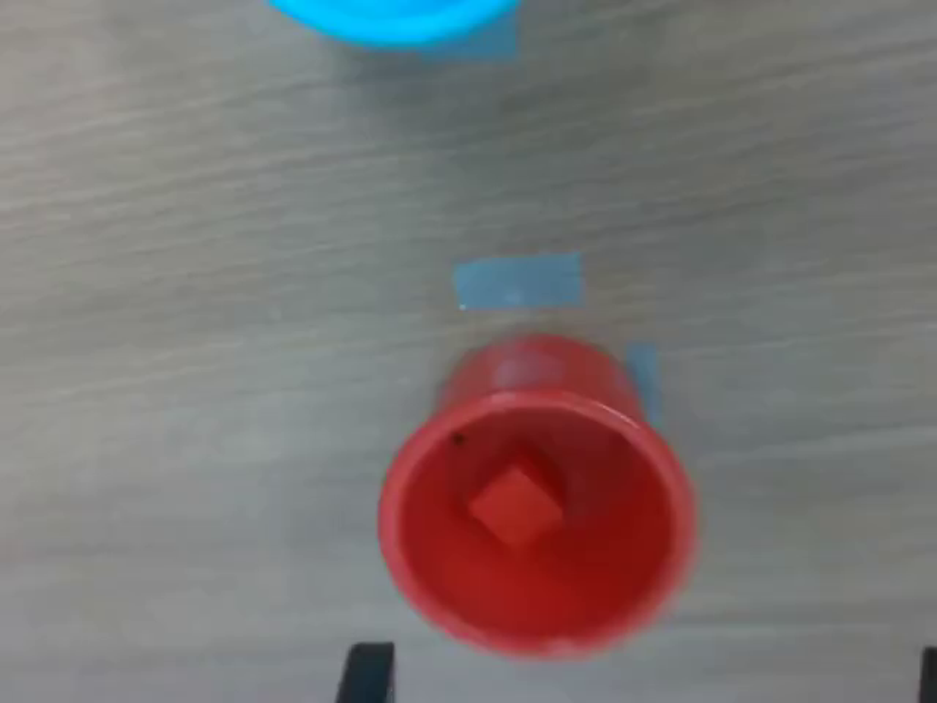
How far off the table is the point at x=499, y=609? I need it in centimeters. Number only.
5.8
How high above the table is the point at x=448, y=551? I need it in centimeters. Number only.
4.4
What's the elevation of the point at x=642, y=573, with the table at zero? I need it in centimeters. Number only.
6.2
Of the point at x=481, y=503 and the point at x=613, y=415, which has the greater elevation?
point at x=613, y=415
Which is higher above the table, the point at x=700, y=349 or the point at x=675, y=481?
point at x=675, y=481
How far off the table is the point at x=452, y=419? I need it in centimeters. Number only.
7.4
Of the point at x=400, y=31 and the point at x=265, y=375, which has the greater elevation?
point at x=400, y=31
